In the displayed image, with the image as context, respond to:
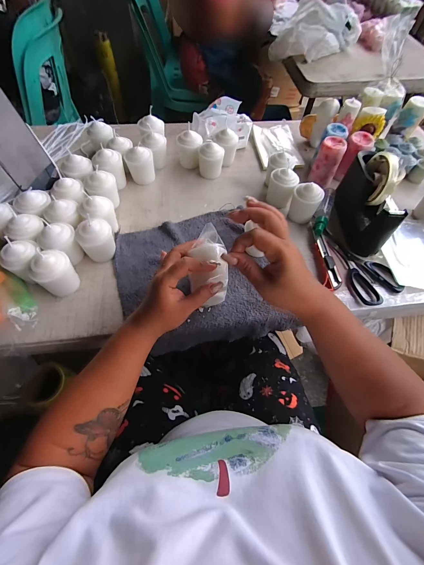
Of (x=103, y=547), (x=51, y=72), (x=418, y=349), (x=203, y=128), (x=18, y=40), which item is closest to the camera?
(x=103, y=547)

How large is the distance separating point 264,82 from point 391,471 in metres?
1.82

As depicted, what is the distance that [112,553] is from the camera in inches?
7.19

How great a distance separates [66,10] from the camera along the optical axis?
148.8 centimetres

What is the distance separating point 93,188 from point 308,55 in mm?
950

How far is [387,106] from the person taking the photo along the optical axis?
62.8 cm

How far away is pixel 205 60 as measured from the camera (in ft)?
3.98

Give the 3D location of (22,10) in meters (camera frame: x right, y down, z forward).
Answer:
(-0.635, -0.912, 0.865)

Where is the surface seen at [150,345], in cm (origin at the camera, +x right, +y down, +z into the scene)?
(-8.2, 8.3, 34.2)

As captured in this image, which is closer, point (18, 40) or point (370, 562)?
point (370, 562)

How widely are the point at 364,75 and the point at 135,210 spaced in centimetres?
97.4

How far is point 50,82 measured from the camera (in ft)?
3.41

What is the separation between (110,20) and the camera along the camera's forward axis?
154.4 cm

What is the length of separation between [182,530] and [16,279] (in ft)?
1.38

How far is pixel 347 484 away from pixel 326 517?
3.7cm

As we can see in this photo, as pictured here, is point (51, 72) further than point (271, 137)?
Yes

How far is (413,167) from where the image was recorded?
60.8 centimetres

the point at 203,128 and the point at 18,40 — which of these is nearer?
the point at 203,128

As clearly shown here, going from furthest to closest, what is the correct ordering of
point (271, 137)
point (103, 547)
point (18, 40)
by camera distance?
point (18, 40) → point (271, 137) → point (103, 547)

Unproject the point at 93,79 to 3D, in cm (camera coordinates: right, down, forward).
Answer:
(-69.0, -118.5, 150.3)

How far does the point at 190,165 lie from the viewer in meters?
0.60

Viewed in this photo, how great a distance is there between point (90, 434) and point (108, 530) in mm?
122

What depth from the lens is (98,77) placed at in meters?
1.54
